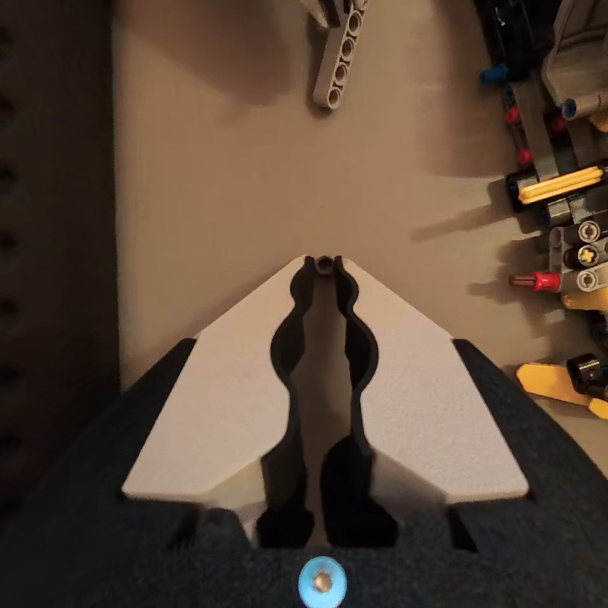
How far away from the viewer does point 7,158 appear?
13.7 cm

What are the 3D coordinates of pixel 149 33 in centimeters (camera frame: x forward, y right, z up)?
(15.4, -5.6, 10.0)

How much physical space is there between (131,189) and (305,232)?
0.067m

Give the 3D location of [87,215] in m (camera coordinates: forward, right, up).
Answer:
(0.144, -0.073, 0.031)

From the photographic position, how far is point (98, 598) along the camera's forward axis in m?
0.050

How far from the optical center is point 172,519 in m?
0.062

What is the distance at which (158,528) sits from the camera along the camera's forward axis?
61 millimetres

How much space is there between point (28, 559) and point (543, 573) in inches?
2.74

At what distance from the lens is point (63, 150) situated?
140 millimetres

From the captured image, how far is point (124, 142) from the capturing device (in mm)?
155

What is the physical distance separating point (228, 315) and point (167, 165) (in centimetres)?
8.1

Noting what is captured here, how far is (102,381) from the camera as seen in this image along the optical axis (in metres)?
0.148

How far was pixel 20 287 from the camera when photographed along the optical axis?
138 mm

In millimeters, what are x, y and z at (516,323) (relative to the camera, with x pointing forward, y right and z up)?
(155, 85, -8)

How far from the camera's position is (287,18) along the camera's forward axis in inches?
6.02
